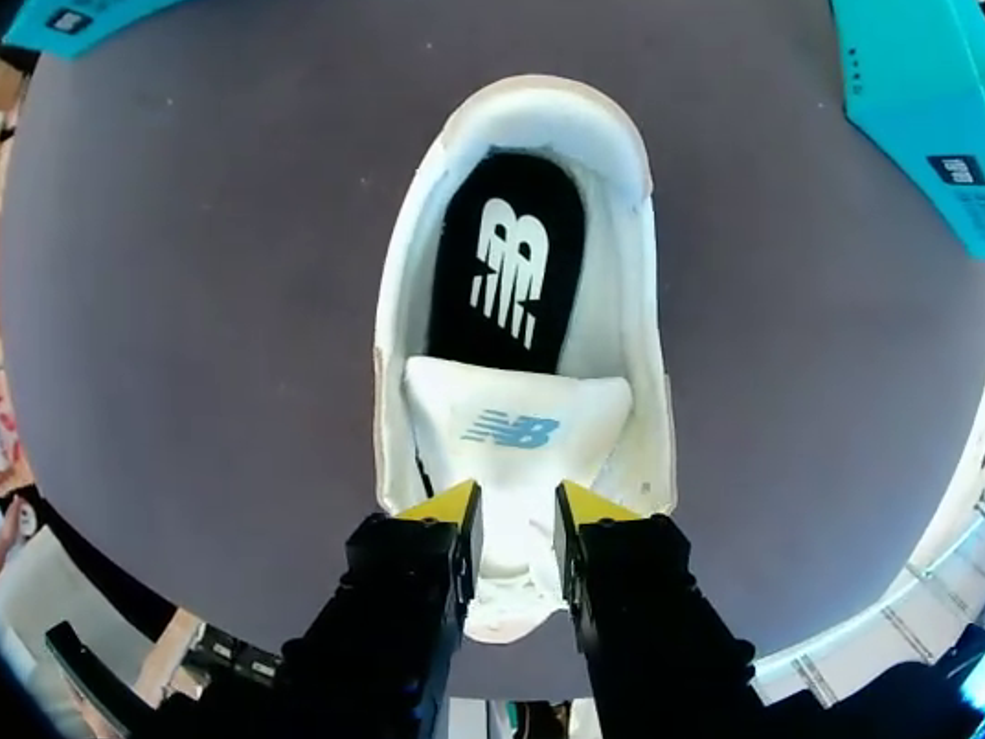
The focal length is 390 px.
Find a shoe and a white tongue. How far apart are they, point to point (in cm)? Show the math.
Shoe: pixel (520, 375), depth ≈ 10.6 cm
White tongue: pixel (517, 431), depth ≈ 10.8 cm
Offset in the image plane ≈ 1.6 cm
Depth offset = 10.8 − 10.6 = 0.2 cm
Straight-line distance = √(offset in the image plane² + depth offset²) = √(1.6² + 0.2²) = 1.6 cm
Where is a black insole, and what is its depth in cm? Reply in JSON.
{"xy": [513, 232], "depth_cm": 14.9}
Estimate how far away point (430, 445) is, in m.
0.12
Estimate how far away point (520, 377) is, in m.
0.10
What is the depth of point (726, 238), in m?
0.20
